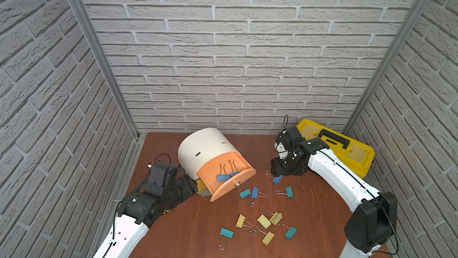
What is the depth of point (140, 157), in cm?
113.5
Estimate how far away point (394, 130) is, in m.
0.891
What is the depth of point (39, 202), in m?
0.632
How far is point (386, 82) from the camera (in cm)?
94.1
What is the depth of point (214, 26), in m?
0.833
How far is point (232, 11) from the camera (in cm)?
79.0
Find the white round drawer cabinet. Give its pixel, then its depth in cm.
(202, 145), 90.3 cm
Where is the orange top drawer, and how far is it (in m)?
(208, 174), 0.843 m
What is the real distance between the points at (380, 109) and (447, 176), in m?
0.406
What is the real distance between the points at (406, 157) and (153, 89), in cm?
110.8
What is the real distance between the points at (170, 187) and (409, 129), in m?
0.883
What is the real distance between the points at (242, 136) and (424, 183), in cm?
79.9
